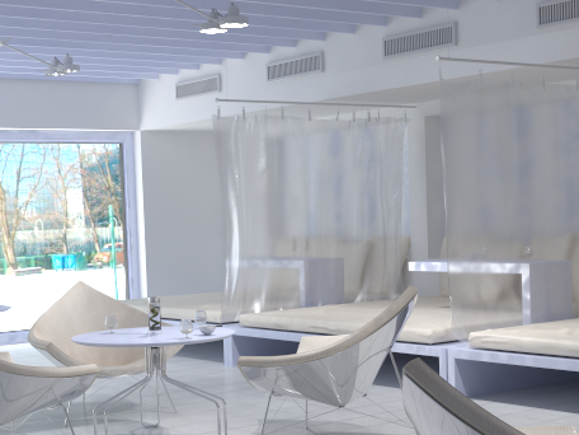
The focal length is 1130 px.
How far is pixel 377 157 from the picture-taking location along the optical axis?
30.3ft

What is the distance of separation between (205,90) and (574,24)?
13.1 feet

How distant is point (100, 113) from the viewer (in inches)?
428

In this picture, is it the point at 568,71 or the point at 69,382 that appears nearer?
the point at 69,382

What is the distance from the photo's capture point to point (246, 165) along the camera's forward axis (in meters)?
8.49

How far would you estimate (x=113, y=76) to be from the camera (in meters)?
10.5

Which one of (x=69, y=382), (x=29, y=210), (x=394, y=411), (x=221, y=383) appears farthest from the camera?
(x=29, y=210)

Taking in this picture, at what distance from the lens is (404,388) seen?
2699 millimetres

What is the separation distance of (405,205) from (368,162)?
92 centimetres

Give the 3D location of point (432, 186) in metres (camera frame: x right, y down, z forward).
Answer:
(1.19, -0.25, 9.56)

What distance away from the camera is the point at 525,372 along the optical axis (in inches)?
273

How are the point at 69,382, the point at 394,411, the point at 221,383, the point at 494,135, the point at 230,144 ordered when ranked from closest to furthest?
1. the point at 69,382
2. the point at 394,411
3. the point at 494,135
4. the point at 221,383
5. the point at 230,144

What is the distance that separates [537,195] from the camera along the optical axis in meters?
7.09

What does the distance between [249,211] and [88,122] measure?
9.67 ft

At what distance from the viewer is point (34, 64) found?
966cm

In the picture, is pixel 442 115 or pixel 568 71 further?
pixel 568 71

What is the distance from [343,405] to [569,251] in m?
2.72

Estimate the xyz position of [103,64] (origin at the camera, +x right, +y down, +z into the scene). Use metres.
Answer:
(-1.60, -1.31, 9.69)

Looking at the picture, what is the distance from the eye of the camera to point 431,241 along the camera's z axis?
9.53 meters

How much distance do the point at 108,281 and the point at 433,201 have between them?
4765 mm

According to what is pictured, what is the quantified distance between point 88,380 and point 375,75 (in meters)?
4.21

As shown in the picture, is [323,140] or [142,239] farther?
[142,239]

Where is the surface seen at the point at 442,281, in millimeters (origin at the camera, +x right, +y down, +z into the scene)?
(1232, 523, 9184)
